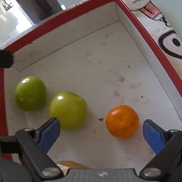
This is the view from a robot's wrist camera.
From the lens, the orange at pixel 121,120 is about 19 centimeters away.
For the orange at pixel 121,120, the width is 4 centimeters.
